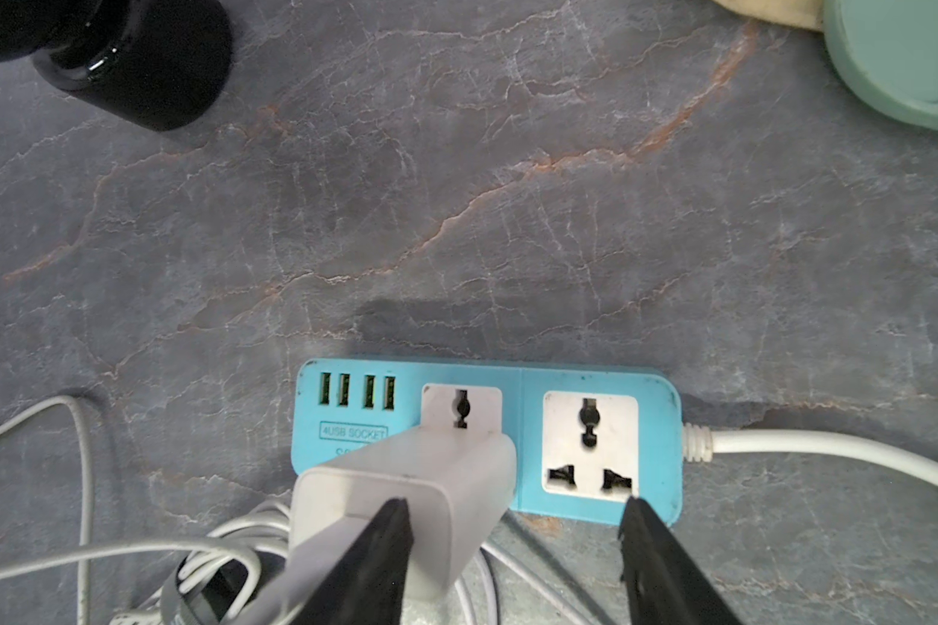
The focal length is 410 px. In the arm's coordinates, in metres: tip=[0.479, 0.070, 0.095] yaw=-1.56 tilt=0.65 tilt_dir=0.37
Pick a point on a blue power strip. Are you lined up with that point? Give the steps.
Blue power strip: pixel (358, 397)
Where the gripper would land if it went straight down: (548, 470)
Gap right in the image ≈ -0.080 m
Gap up in the image ≈ 0.022 m
Image right, in the arm's axes = (cos(yaw), sin(yaw)) = (cos(-1.56), sin(-1.56)) = (0.011, -1.000)
Image up, in the arm's axes = (-sin(yaw), cos(yaw)) = (1.000, 0.011)
Move = gap right * image right + gap up * image up = -0.080 * (0.011, -1.000) + 0.022 * (1.000, 0.011) = (0.021, 0.080) m
Goal = tip + move = (0.479, 0.070) + (0.021, 0.080) = (0.500, 0.150) m
Distance to move = sqrt(0.021^2 + 0.080^2) = 0.083 m
Lined up (within 0.02 m)? 0.083 >= 0.02, so no
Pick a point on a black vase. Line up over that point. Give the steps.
Black vase: pixel (121, 30)
Where the gripper would land if it went straight down: (548, 470)
Gap right in the image ≈ -0.215 m
Gap up in the image ≈ 0.189 m
Image right, in the arm's axes = (cos(yaw), sin(yaw)) = (cos(-1.56), sin(-1.56)) = (0.011, -1.000)
Image up, in the arm's axes = (-sin(yaw), cos(yaw)) = (1.000, 0.011)
Move = gap right * image right + gap up * image up = -0.215 * (0.011, -1.000) + 0.189 * (1.000, 0.011) = (0.187, 0.217) m
Goal = tip + move = (0.479, 0.070) + (0.187, 0.217) = (0.666, 0.287) m
Distance to move = sqrt(0.187^2 + 0.217^2) = 0.286 m
Lined up before the move (within 0.02 m)? 0.286 >= 0.02, so no
